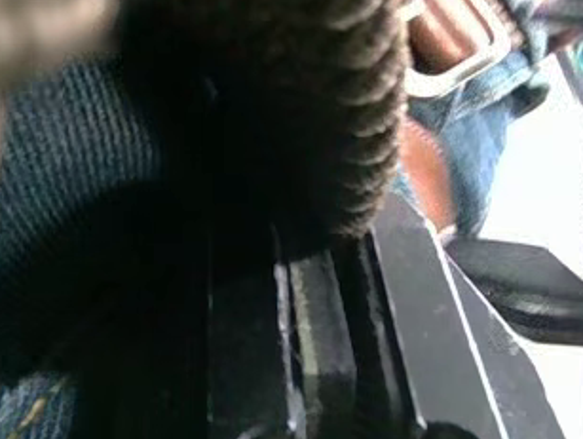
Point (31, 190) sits 7.4 cm from the camera.
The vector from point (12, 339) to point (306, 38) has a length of 4.2 cm.
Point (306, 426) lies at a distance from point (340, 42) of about 3.1 cm.
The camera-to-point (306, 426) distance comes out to 6.2 cm.
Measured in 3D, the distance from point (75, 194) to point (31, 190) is 0.4 cm.
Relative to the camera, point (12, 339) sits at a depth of 7.3 cm.
